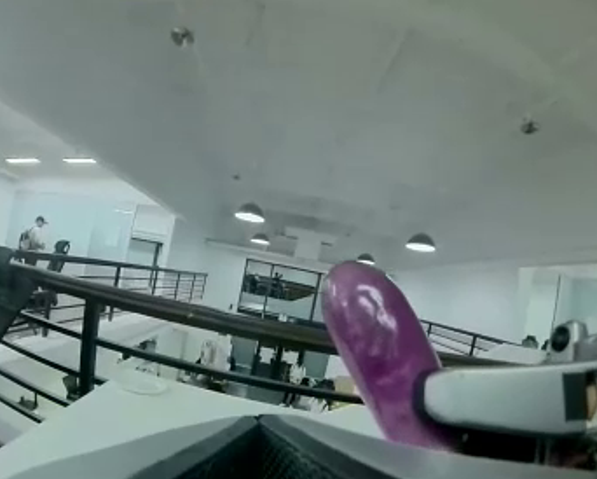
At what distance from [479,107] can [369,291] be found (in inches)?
157.44

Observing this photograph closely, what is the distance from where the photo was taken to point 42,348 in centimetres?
169.8

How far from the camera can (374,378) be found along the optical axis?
11.8 cm

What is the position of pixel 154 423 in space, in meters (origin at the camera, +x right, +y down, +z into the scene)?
(-0.342, 0.437, 0.474)

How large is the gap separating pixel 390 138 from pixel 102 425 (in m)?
4.492

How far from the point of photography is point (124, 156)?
9.728ft

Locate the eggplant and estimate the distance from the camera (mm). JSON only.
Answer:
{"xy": [384, 354], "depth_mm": 120}

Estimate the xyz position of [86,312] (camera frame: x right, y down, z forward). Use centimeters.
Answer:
(-84.7, 26.2, 82.4)

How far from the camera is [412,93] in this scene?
314.4 centimetres

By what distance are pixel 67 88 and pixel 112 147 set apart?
973mm

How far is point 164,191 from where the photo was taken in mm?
4275

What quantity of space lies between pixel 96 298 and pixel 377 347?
1097mm

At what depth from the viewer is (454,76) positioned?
106.83 inches

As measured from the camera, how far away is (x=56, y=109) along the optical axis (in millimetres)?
1761

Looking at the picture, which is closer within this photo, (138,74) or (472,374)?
(472,374)

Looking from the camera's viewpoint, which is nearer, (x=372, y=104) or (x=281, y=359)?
(x=372, y=104)

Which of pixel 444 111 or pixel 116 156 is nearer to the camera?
pixel 116 156

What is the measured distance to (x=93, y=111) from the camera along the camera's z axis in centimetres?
221.0
